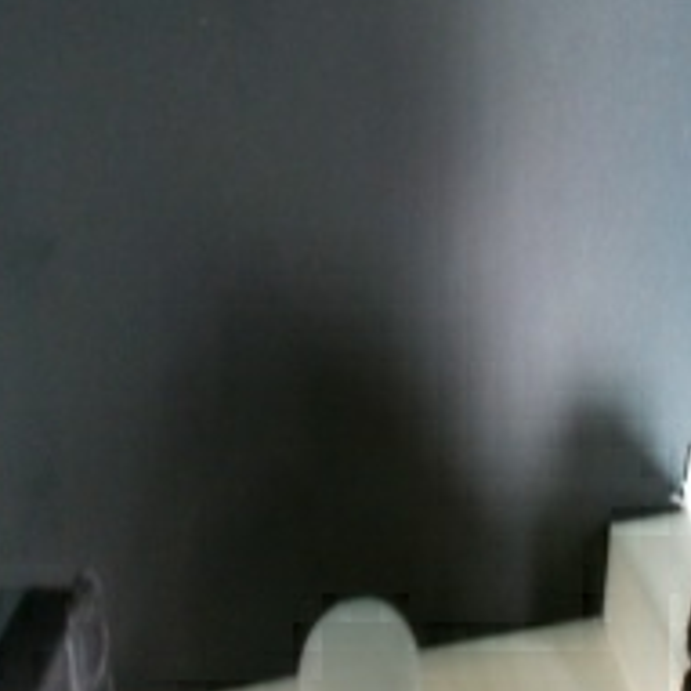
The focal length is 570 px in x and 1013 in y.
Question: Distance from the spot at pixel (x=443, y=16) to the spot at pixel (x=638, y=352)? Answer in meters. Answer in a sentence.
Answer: From the spot at pixel (x=638, y=352) to the spot at pixel (x=443, y=16) it is 0.060 meters.

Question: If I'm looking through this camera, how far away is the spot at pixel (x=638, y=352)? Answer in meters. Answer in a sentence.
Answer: The distance between the camera and the spot at pixel (x=638, y=352) comes out to 0.122 meters.

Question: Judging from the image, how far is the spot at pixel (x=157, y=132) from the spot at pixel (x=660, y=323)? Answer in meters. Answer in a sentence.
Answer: The distance separating the spot at pixel (x=157, y=132) and the spot at pixel (x=660, y=323) is roughly 0.103 meters.

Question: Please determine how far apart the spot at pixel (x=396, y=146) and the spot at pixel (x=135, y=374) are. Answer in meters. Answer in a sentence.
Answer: Going straight from the spot at pixel (x=396, y=146) to the spot at pixel (x=135, y=374) covers 0.056 meters.

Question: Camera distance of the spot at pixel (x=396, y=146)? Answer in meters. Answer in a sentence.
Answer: Along the camera's viewing axis, the spot at pixel (x=396, y=146) is 0.107 meters out.

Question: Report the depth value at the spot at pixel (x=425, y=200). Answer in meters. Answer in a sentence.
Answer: The distance between the lens and the spot at pixel (x=425, y=200) is 0.109 meters.

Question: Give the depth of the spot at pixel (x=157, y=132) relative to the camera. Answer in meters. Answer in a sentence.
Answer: From the look of it, the spot at pixel (x=157, y=132) is 0.102 meters from the camera.

